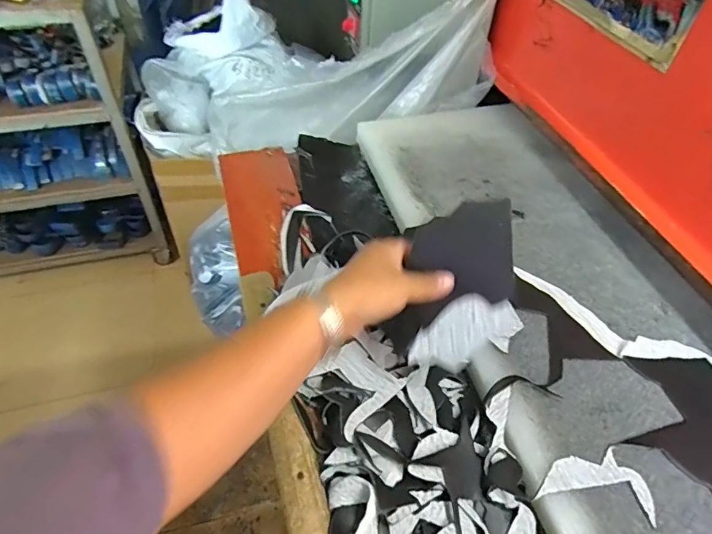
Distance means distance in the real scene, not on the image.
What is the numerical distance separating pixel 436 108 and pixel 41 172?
1366 millimetres

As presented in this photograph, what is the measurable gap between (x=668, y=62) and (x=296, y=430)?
58.4 centimetres

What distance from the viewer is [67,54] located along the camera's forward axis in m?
1.54

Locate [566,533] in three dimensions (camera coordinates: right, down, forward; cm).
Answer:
(18.9, 23.8, 41.9)

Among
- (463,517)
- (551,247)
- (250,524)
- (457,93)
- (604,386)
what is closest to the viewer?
(463,517)

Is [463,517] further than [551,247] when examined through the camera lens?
No

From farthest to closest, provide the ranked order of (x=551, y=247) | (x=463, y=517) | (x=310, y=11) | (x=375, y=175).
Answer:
(x=310, y=11) > (x=375, y=175) > (x=551, y=247) > (x=463, y=517)

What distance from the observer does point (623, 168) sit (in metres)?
0.62

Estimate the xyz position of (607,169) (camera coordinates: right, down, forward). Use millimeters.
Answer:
(348, -135, 646)

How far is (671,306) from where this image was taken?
58.3 cm

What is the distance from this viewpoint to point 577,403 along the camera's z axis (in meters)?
0.49

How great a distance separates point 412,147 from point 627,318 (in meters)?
0.42

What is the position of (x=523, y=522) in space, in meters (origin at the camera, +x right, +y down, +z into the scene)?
(0.158, 0.242, 0.443)

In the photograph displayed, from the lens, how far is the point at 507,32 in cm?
82.7

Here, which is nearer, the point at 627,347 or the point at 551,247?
the point at 627,347

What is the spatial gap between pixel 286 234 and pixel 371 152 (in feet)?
0.80

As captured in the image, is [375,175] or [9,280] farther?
[9,280]

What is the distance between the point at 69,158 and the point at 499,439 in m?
1.66

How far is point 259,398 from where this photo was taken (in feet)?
1.14

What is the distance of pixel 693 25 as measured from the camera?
509 mm

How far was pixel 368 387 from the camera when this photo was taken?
20.08 inches

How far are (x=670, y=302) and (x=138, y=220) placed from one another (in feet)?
5.70

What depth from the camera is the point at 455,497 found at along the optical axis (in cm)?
44.7
